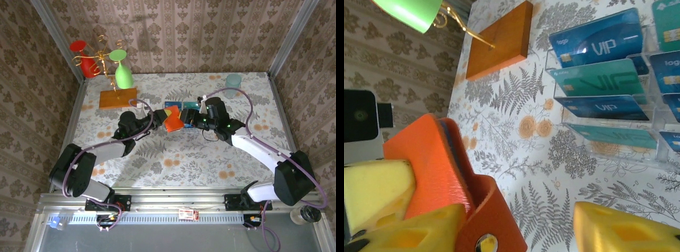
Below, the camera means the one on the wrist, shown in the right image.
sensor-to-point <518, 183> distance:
36.9 centimeters
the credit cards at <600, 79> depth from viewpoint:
20.4 centimeters
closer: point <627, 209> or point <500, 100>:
point <627, 209>
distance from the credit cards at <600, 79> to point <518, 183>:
22.8 centimeters
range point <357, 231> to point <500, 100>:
37.5 centimeters
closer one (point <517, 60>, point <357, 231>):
point <357, 231>
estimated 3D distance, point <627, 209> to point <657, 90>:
13.4 centimeters
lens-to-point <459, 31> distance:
76.5 centimeters
